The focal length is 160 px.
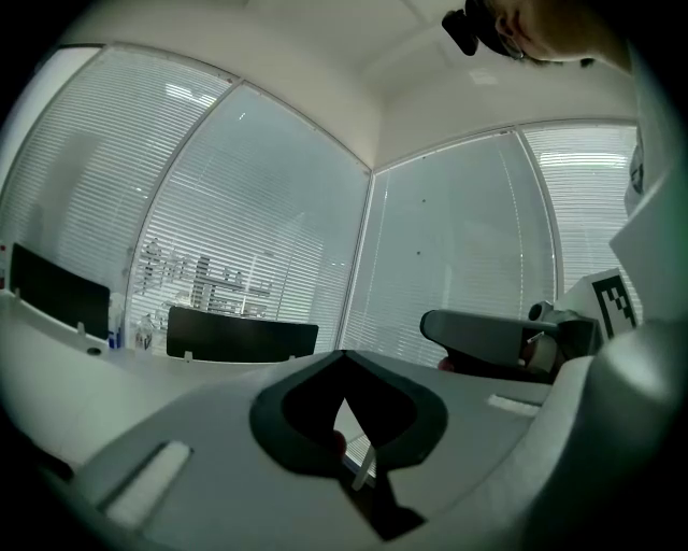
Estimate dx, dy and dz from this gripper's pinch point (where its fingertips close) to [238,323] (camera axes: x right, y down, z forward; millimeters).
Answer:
(-497, 174, 548)

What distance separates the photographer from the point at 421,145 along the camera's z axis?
3.151ft

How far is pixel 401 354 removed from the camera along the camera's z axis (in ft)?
2.584

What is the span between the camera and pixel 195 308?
0.548 m

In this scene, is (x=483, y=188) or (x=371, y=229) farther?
(x=371, y=229)

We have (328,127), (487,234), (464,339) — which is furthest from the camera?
(328,127)

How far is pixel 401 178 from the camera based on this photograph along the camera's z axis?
104.6cm

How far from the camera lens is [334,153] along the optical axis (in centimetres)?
99.1

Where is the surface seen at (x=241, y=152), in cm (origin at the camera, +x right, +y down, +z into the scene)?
(-50.7, -60.5, 61.1)

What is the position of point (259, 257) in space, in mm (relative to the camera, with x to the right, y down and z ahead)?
(-411, -81, 738)

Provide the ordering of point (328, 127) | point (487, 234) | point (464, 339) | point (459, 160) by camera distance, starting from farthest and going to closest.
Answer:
point (328, 127), point (459, 160), point (487, 234), point (464, 339)

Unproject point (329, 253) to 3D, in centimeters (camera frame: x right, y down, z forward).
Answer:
(-9.1, -13.2, 101.5)

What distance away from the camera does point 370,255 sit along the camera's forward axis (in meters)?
1.102

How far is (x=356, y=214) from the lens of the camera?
3.794ft

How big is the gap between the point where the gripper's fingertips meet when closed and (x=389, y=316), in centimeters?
84.7

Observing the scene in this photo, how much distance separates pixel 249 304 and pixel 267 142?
860 mm

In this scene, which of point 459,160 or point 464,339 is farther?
point 459,160

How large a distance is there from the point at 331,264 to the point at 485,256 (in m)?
0.844

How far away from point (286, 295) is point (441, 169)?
47.55 inches

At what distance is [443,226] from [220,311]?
118.4 centimetres

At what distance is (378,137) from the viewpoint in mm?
1309

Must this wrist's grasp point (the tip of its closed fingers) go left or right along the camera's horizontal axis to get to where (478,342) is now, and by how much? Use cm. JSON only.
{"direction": "right", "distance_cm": 7.6}

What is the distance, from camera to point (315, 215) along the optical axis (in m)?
0.932

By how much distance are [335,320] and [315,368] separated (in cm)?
103.9

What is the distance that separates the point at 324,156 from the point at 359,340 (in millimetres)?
1237

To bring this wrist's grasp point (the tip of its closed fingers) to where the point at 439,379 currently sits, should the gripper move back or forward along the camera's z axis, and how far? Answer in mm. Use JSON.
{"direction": "back", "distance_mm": 48}
